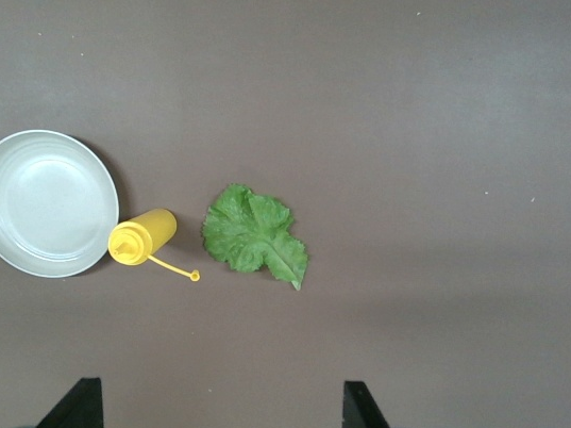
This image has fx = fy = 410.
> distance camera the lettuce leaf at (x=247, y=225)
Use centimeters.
56.2
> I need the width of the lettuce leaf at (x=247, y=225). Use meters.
0.140
